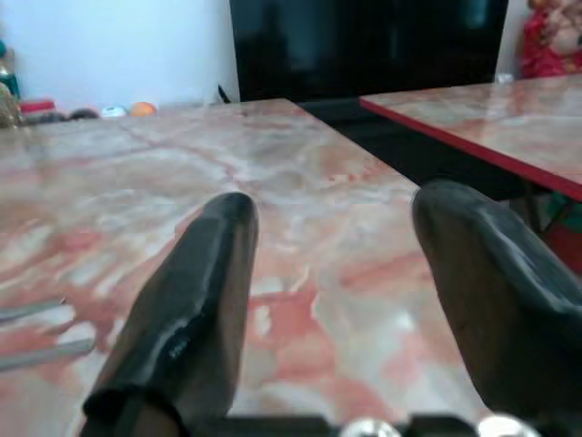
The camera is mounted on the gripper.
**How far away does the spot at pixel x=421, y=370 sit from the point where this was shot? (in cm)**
18.3

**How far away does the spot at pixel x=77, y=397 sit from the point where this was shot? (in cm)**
17.7

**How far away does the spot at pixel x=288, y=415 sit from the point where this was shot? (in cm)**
16.5

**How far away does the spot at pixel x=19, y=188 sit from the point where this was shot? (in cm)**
44.4

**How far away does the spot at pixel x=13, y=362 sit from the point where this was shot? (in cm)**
19.9

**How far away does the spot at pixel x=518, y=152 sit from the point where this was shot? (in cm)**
49.8

